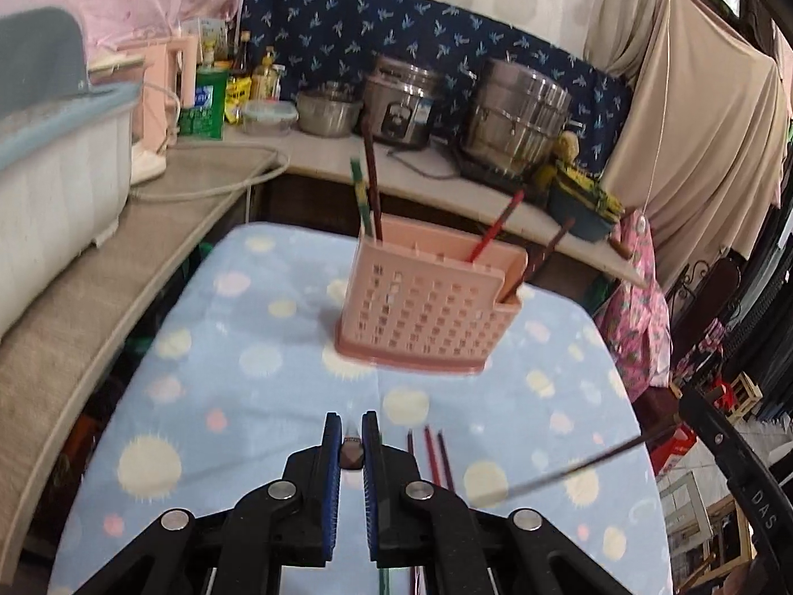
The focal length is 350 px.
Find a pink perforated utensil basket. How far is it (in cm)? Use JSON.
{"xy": [417, 307], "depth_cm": 33.2}
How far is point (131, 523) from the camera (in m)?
0.21
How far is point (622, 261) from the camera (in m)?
0.82
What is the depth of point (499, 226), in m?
0.33
